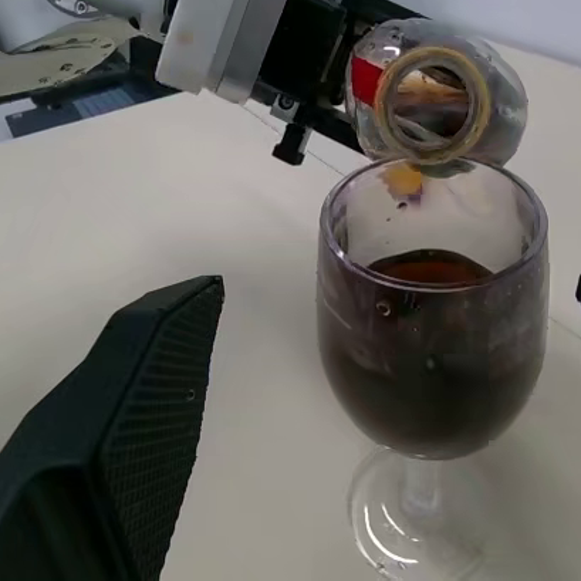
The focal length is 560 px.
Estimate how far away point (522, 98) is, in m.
0.179
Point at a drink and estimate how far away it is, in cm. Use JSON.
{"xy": [432, 371], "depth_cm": 15.9}
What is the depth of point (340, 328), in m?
0.169
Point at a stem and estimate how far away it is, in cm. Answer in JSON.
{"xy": [414, 485], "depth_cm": 28.3}
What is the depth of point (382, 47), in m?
0.166
